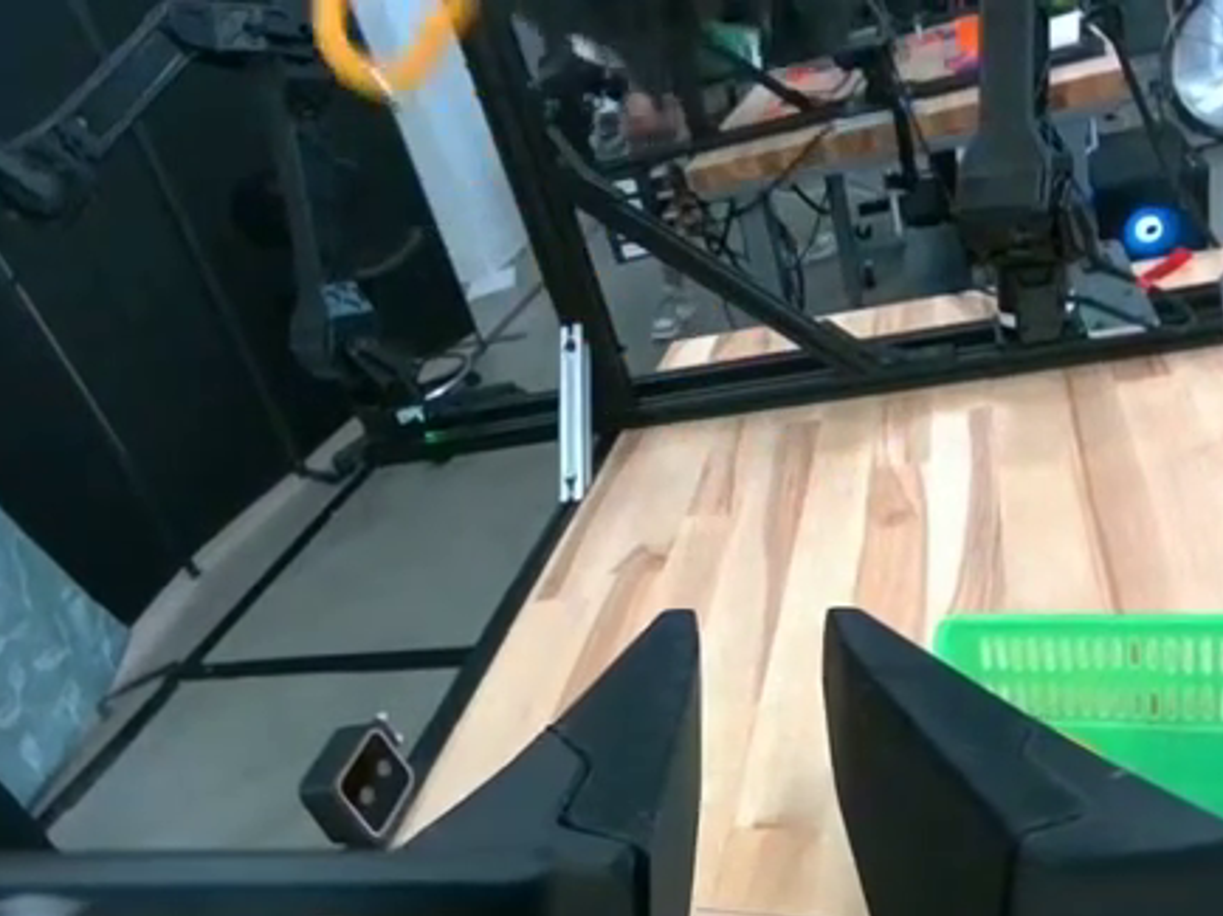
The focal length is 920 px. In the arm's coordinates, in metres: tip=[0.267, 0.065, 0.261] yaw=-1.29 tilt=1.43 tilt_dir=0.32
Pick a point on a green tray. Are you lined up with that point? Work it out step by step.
Green tray: pixel (1199, 694)
Spot straight below the gripper: below the image
Gap right in the image ≈ 0.140 m
Gap up in the image ≈ 0.219 m
Image right, in the arm's axes = (cos(yaw), sin(yaw)) = (cos(-1.29), sin(-1.29)) = (0.277, -0.961)
Image up, in the arm's axes = (-sin(yaw), cos(yaw)) = (0.961, 0.277)
Move = gap right × image right + gap up × image up = 0.140 × (0.277, -0.961) + 0.219 × (0.961, 0.277) = (0.249, -0.074) m
Goal = tip + move = (0.267, 0.065) + (0.249, -0.074) = (0.516, -0.009) m
Length of the move = √(0.249² + (-0.074)²) = 0.260 m
Lined up (within 0.02 m)? 0.260 ≥ 0.02, so no
